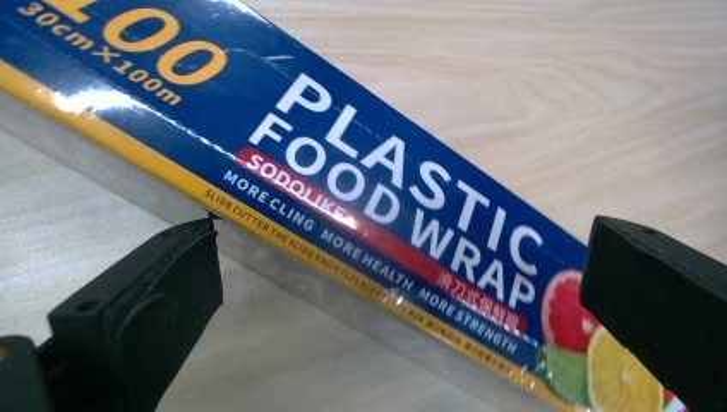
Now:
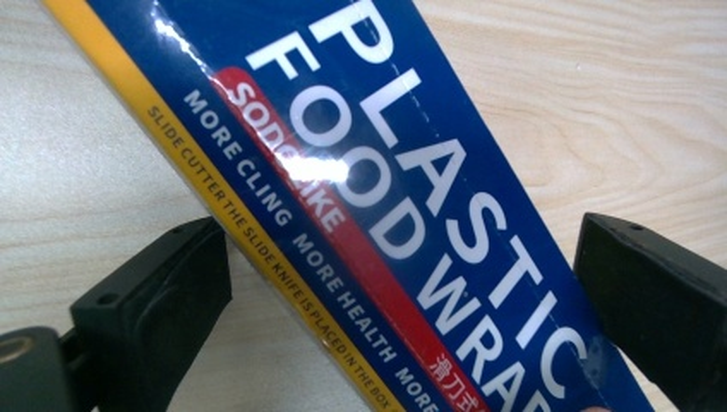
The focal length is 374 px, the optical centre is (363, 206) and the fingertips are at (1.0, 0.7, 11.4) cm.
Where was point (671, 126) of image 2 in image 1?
[605, 67]
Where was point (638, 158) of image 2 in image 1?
[587, 93]
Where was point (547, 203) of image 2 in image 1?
[528, 131]
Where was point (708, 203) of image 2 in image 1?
[653, 119]
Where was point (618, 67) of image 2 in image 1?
[553, 32]
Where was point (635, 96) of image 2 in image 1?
[572, 50]
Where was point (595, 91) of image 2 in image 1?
[541, 50]
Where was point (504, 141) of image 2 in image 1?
[484, 91]
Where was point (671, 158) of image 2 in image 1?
[613, 90]
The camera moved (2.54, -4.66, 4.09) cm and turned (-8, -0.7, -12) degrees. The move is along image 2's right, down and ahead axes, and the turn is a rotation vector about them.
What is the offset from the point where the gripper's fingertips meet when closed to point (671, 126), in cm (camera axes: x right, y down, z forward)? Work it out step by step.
In image 1: (605, 67)
Lens distortion: small
Without the rotation = (605, 67) rotated by (8, 0.7, 12) degrees = (656, 62)
Parallax in y = 62 − 126 = -64 px
Pixels from centre = 62 − 206 = -144 px
Depth = (focal length × move down − pixels from centre × move ahead) / parallax = (374 × (-4.66) − (-144) × 4.09) / (-64) = (-1742.84 − (-588.96)) / (-64) = -1153.88 / (-64) = 18.0 cm
Right of the camera ≈ 15.0 cm
Down from the camera ≈ -3.9 cm
Offset = (right, down, depth) − fingertips = (15.0, -3.9, 18.0) − (1.0, 0.7, 11.4) = (14.0, -4.6, 6.6) cm
Between the fingers? no
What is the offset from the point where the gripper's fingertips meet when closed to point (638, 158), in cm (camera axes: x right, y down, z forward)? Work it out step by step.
In image 1: (587, 93)
Lens distortion: small
Without the rotation = (587, 93) rotated by (8, 0.7, 12) degrees = (629, 86)
Parallax in y = 86 − 158 = -72 px
Pixels from centre = 86 − 206 = -120 px
Depth = (focal length × move down − pixels from centre × move ahead) / parallax = (374 × (-4.66) − (-120) × 4.09) / (-72) = (-1742.84 − (-490.8)) / (-72) = -1252.04 / (-72) = 17.4 cm
Right of the camera ≈ 13.0 cm
Down from the camera ≈ -2.2 cm
Offset = (right, down, depth) − fingertips = (13.0, -2.2, 17.4) − (1.0, 0.7, 11.4) = (12.0, -2.9, 6.0) cm
Between the fingers? no
